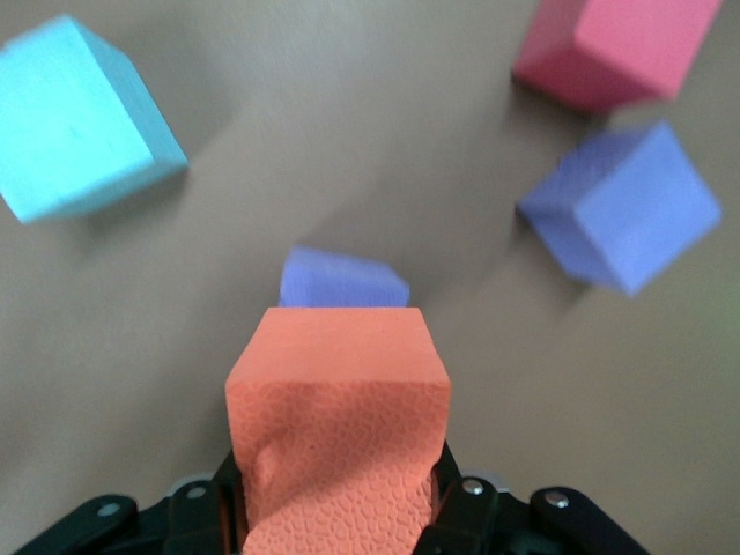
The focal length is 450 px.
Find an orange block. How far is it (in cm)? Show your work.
Pixel: (338, 392)
Endpoints: (230, 431), (445, 431)
Size in the image = 445 - 230 = 215 px
True size ≈ 5.9 cm
Depth = focal length × true size / size in the image = 450 × 5.9 / 215 = 12.3 cm
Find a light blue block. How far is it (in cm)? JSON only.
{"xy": [86, 135], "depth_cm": 17.8}
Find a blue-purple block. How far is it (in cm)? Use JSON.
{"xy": [319, 278], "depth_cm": 20.1}
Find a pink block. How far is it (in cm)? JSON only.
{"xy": [599, 54], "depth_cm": 19.6}
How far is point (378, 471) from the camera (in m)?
0.126
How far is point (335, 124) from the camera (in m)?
0.245
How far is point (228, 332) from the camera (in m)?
0.263
